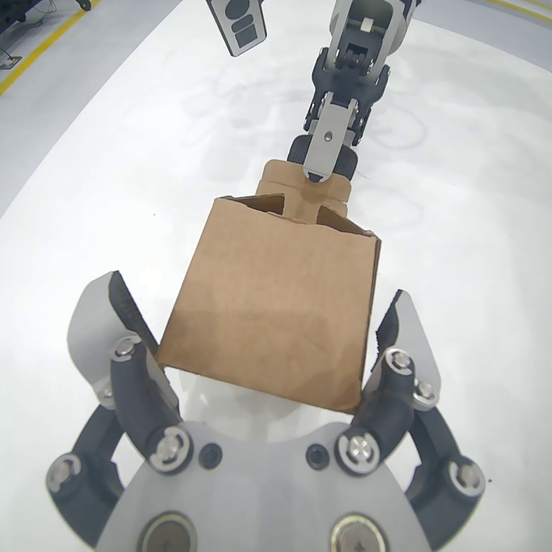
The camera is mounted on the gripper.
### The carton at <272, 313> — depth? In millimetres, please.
Depth: 101 millimetres.

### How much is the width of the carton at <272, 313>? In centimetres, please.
Roughly 7.9 centimetres.

